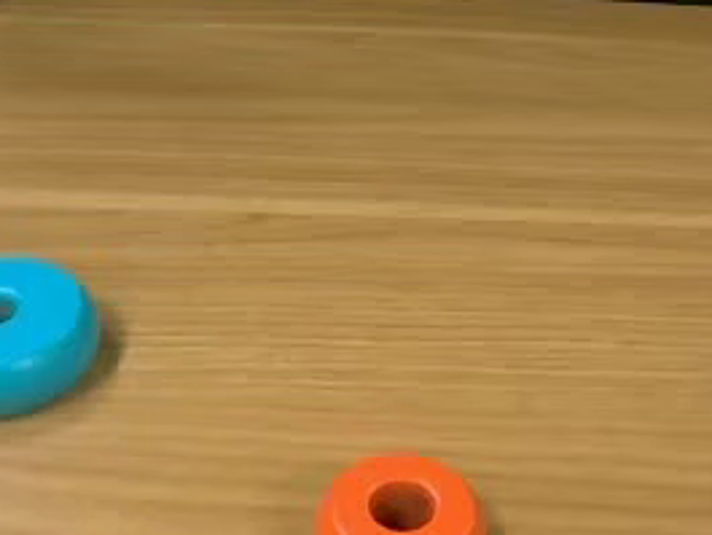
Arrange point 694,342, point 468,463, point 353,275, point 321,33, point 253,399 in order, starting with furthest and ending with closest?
point 321,33, point 353,275, point 694,342, point 253,399, point 468,463

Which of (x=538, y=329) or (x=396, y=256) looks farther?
(x=396, y=256)

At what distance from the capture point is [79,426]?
31.4 cm

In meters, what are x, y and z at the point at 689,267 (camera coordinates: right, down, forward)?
(0.126, 0.000, 0.391)

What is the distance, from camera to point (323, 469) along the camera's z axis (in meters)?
0.301

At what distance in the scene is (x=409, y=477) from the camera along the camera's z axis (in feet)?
0.893

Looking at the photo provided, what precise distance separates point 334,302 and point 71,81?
0.207 m

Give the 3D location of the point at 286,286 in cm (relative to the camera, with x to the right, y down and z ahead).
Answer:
(-2.4, 0.7, 37.4)

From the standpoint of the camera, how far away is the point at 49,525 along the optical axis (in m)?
0.282

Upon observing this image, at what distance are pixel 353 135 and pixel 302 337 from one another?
0.466 ft

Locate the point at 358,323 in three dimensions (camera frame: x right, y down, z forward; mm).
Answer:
(1, 20, 357)

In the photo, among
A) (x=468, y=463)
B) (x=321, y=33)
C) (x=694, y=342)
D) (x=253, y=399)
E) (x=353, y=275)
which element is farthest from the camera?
(x=321, y=33)

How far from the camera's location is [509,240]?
0.401 meters

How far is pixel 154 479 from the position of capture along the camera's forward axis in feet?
0.974

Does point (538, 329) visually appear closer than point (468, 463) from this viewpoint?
No

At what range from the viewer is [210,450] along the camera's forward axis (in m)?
0.307

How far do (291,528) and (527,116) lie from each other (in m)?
0.266

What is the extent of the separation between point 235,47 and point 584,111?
0.178 meters

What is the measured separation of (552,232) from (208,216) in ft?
0.438

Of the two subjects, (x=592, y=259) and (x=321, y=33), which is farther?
(x=321, y=33)

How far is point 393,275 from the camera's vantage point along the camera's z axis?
0.380 m

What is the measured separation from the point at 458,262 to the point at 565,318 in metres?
0.048

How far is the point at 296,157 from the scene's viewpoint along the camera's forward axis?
0.449 metres
